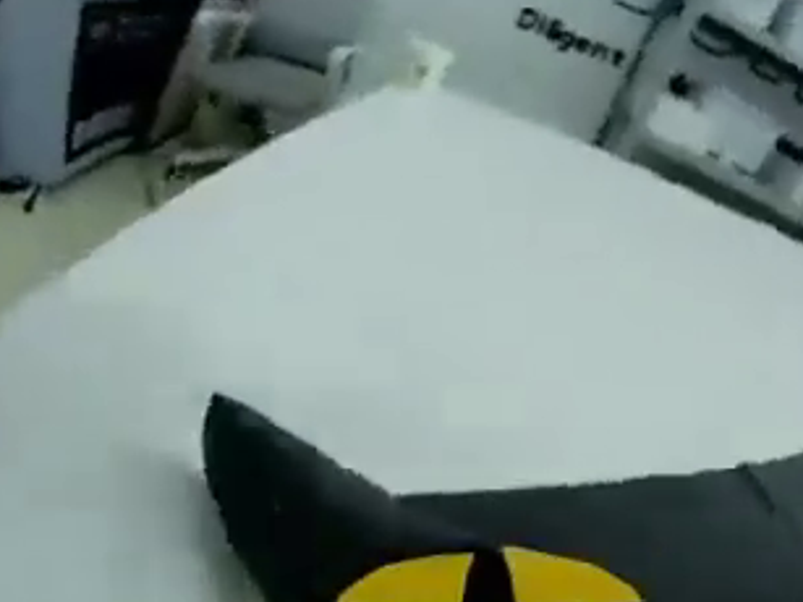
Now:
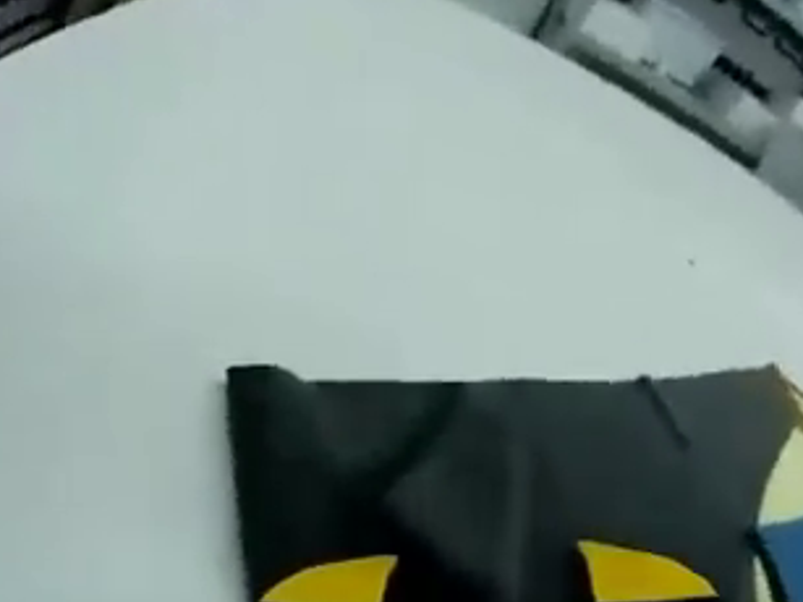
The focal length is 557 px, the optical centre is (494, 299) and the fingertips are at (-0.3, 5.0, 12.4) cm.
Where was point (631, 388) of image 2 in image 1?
[732, 475]
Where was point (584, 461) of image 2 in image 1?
[695, 541]
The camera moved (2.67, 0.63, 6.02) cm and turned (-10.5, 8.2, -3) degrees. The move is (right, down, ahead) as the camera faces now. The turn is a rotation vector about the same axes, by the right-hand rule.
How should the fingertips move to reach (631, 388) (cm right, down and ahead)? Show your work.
Match in image 1: (732, 475)
Lens distortion: too large to triangulate
Depth by eye ≈ 26.8 cm
Right of the camera ≈ 6.8 cm
Down from the camera ≈ 4.4 cm
Offset = (right, down, depth) − fingertips = (6.8, 4.4, 26.8) − (-0.3, 5.0, 12.4) = (7.1, -0.6, 14.4) cm
Between the fingers? no
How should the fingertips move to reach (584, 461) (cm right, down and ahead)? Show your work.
Match in image 1: (695, 541)
Lens distortion: too large to triangulate
Depth by eye ≈ 21.4 cm
Right of the camera ≈ 3.6 cm
Down from the camera ≈ 6.5 cm
Offset = (right, down, depth) − fingertips = (3.6, 6.5, 21.4) − (-0.3, 5.0, 12.4) = (3.9, 1.5, 9.0) cm
Between the fingers? no
